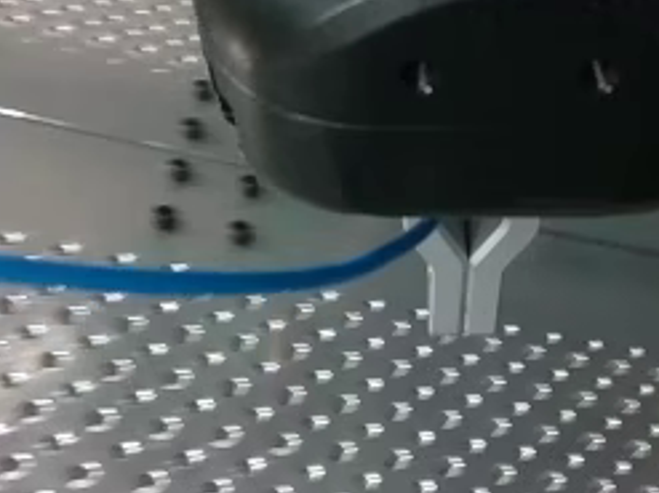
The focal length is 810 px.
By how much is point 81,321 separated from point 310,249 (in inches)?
3.82

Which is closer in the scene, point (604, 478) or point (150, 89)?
point (604, 478)

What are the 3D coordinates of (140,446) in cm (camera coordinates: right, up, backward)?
(-6.1, -6.4, -26.6)

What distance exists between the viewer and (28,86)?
0.376 metres

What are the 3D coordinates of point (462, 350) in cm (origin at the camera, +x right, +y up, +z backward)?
(5.4, -4.2, -32.4)

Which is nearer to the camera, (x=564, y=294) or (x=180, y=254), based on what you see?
(x=180, y=254)

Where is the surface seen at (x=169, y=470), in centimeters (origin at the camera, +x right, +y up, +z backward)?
(-5.1, -7.1, -26.2)

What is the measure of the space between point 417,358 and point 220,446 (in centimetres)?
8.6

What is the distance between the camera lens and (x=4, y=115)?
1.177 ft

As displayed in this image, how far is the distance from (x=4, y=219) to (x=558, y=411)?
0.225 meters

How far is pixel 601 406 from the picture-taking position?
1.047ft

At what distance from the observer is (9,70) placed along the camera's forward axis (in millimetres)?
379

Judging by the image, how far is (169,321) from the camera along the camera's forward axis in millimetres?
303

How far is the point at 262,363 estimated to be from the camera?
296mm

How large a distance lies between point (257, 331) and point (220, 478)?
0.205 feet

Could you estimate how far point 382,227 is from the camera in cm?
36.4

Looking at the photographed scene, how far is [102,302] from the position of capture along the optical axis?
0.992 feet

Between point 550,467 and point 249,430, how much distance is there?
112mm

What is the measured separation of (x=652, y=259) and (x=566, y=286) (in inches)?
2.37

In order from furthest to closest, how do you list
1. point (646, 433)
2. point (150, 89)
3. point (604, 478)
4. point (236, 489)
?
point (150, 89)
point (646, 433)
point (604, 478)
point (236, 489)

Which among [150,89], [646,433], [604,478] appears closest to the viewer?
[604,478]

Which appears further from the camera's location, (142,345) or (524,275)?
(524,275)

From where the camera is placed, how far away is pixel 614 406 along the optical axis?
321 mm
